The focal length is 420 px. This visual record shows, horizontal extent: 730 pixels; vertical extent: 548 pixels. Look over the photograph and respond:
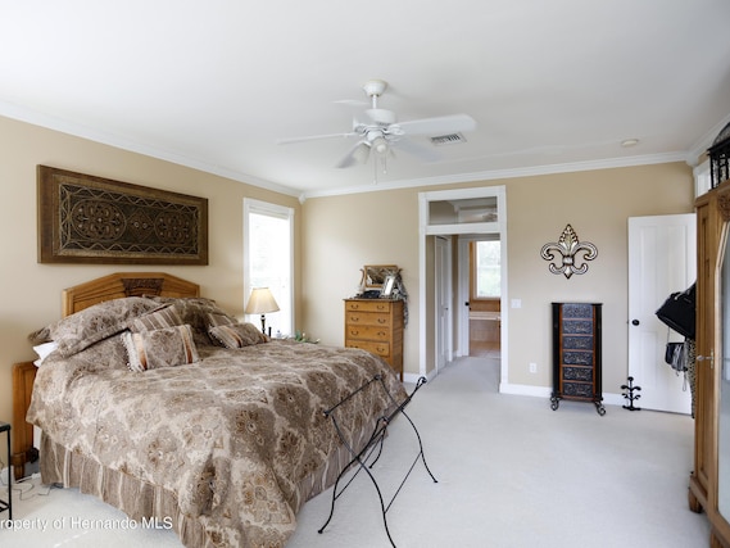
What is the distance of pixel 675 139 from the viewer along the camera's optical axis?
406cm

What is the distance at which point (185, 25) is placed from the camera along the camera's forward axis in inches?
82.3

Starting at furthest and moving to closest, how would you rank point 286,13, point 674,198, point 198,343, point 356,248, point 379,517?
point 356,248 > point 674,198 > point 198,343 > point 379,517 > point 286,13

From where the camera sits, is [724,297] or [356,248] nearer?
[724,297]

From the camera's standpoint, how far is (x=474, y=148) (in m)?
4.27

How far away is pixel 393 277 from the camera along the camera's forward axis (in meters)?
5.68

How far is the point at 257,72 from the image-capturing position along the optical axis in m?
2.60

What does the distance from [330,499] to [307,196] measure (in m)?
4.51

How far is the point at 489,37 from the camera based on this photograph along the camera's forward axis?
2.28 m

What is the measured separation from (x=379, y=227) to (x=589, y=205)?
258 cm

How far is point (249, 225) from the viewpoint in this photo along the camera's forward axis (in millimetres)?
5336

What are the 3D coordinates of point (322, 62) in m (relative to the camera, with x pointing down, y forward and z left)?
(-1.26, 2.49, 0.25)

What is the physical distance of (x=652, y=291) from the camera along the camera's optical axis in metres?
4.59

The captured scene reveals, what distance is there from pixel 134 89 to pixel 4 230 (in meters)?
1.40

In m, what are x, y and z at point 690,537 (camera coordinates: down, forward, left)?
(1.45, 2.39, -1.80)

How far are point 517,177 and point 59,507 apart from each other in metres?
5.30

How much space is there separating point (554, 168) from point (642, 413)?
281 cm

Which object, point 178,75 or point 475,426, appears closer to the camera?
point 178,75

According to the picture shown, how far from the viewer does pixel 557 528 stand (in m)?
2.46

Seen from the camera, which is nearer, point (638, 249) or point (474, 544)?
point (474, 544)

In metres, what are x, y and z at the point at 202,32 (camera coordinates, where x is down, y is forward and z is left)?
(-1.26, 2.17, 0.86)

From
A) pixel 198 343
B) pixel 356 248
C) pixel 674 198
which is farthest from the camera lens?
pixel 356 248

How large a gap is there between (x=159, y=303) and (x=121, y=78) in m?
1.84
